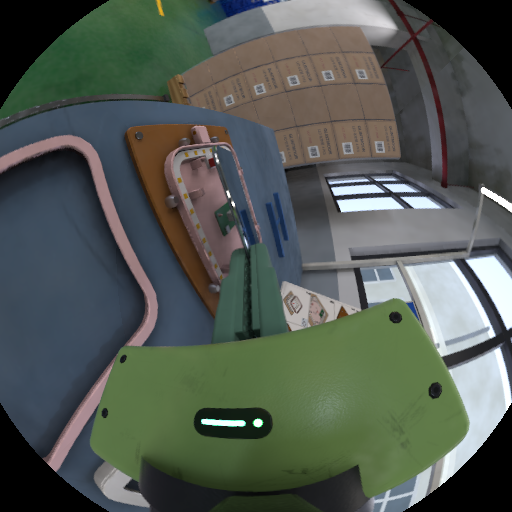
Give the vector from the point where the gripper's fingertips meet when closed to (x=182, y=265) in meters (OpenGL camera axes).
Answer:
(-0.071, -0.017, -0.024)

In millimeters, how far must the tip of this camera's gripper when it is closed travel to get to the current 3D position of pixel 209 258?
65

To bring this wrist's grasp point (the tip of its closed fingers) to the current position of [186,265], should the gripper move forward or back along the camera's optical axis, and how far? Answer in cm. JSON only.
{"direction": "forward", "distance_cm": 2.5}

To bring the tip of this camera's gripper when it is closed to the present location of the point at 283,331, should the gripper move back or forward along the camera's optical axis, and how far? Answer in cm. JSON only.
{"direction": "back", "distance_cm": 8.6}

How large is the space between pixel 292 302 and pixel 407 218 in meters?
1.469

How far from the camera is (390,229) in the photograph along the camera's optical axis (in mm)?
1096

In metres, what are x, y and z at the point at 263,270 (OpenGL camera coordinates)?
(0.004, -0.008, -0.094)

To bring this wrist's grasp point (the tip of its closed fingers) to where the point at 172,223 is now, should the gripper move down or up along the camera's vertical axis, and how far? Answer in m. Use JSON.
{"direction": "up", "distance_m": 0.024}

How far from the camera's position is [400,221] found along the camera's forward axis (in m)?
1.140

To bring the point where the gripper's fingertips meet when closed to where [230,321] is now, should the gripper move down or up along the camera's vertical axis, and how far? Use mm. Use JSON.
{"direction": "down", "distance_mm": 35}

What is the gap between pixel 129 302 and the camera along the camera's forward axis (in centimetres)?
11.4

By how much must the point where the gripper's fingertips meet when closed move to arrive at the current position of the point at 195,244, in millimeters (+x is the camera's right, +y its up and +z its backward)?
(-61, 5, -36)

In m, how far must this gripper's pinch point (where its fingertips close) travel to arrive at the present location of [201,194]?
0.078

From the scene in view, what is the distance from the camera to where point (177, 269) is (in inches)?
6.65

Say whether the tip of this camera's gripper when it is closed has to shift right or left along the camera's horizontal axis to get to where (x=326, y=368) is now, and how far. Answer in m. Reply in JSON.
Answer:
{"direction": "right", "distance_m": 0.020}

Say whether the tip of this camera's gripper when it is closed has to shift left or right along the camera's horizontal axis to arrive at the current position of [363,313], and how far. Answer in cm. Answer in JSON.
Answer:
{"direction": "right", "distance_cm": 3.5}

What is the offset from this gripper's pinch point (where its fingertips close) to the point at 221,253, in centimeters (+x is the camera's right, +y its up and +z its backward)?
(-4.1, -0.4, -8.0)

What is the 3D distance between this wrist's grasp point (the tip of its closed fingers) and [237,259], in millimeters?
37

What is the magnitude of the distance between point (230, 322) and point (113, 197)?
0.424 feet

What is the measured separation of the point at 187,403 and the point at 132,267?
0.107 metres
